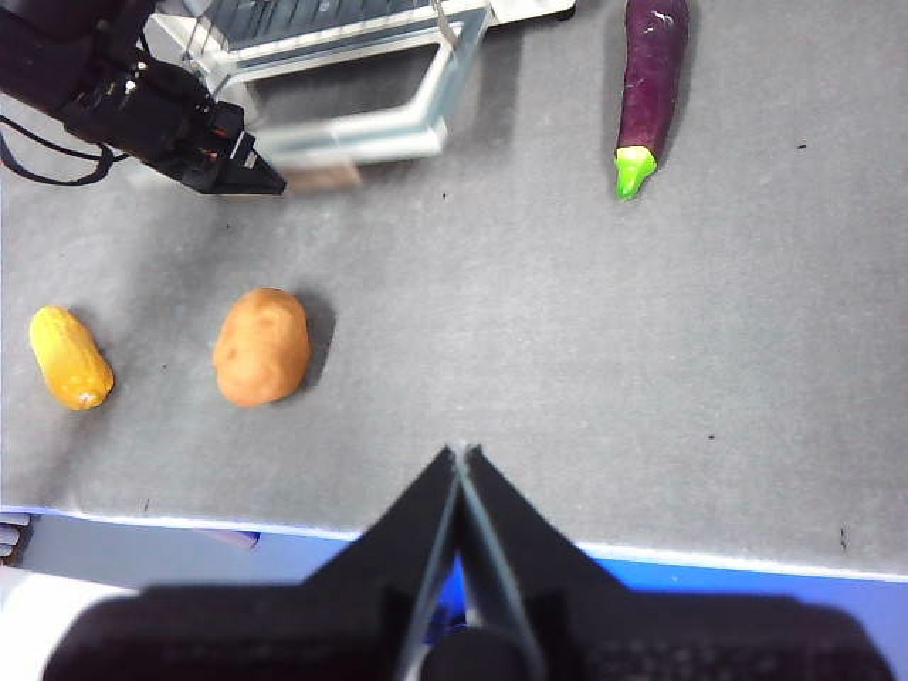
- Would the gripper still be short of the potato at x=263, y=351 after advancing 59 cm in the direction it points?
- No.
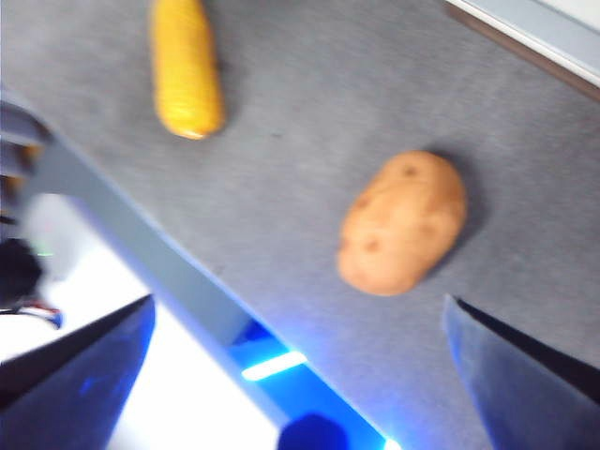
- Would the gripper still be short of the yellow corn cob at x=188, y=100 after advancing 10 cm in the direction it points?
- Yes.
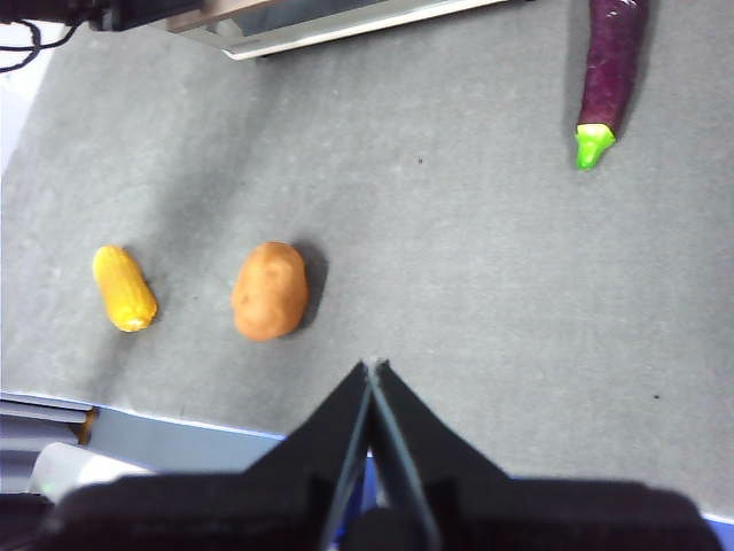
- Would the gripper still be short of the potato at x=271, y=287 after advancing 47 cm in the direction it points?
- No.
